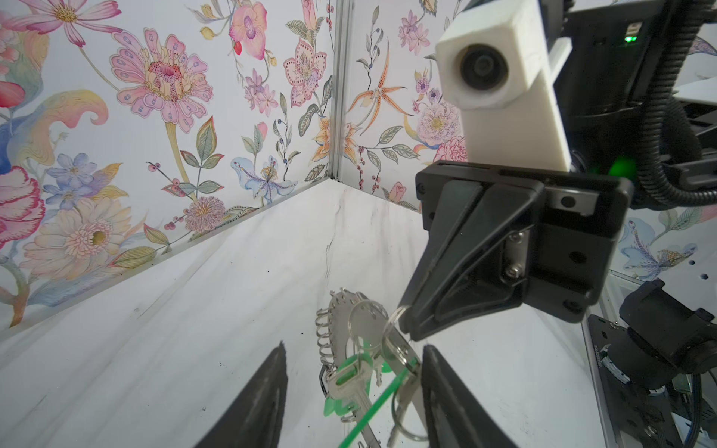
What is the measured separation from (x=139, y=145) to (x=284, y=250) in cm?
30.4

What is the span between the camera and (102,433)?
26.9 centimetres

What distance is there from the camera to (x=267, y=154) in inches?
26.20

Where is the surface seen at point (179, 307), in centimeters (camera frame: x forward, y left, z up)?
(40.2, 28.1, -13.4)

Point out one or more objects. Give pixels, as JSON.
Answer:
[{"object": "green-tagged key", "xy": [349, 380]}]

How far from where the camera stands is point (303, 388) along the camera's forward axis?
1.067ft

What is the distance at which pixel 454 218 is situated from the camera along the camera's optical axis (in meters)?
0.126

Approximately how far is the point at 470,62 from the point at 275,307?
0.418 meters

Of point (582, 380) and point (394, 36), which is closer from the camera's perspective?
point (582, 380)

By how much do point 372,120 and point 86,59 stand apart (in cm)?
62.5

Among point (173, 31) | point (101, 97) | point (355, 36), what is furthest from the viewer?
point (355, 36)

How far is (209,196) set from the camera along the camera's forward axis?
0.564m

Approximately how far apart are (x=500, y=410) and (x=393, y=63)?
29.35 inches

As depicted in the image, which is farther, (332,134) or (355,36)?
(332,134)

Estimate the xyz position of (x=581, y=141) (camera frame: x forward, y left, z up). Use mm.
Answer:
(168, -151, 47)

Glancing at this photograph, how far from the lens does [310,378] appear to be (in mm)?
336

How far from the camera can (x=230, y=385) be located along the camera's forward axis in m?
0.320

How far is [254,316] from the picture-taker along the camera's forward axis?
1.323 feet
